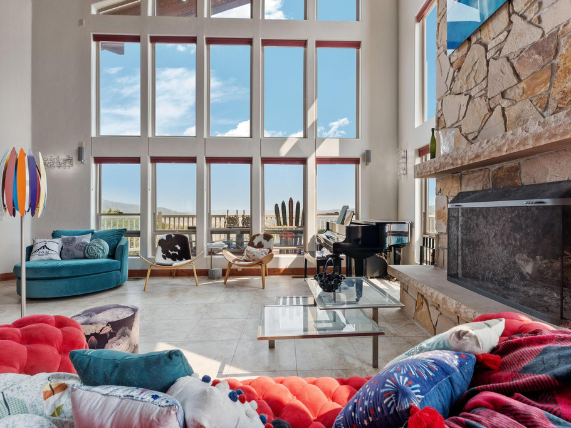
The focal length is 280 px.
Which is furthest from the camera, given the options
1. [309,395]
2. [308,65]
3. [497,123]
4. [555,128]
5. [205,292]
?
[308,65]

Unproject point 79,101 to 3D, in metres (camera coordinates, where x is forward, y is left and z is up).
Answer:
(5.45, 3.83, 2.11)

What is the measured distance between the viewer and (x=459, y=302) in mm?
1955

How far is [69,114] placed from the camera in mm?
5438

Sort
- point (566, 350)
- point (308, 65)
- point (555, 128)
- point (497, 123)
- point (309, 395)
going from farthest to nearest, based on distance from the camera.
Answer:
point (308, 65), point (497, 123), point (555, 128), point (309, 395), point (566, 350)

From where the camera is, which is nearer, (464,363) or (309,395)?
(464,363)

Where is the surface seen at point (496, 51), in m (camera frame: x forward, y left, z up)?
(2.22, -1.73, 1.33)

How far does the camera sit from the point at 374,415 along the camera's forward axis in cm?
68

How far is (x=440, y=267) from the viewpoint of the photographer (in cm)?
294

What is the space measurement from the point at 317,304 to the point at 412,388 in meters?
1.60

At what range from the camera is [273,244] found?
5.42 metres

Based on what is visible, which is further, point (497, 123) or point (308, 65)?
point (308, 65)

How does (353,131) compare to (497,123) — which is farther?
(353,131)

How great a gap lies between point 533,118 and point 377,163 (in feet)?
11.9

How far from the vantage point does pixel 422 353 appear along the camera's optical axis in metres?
0.81

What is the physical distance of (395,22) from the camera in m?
5.40

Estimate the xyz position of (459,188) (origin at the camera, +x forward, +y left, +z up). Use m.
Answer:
(2.68, -1.71, 0.25)

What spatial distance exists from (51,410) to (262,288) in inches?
146

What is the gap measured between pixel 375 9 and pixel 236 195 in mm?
4510

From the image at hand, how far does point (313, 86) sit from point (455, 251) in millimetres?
4196

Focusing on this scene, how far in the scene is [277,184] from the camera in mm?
5619

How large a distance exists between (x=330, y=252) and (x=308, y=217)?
1.22m

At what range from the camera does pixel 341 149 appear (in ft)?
17.9
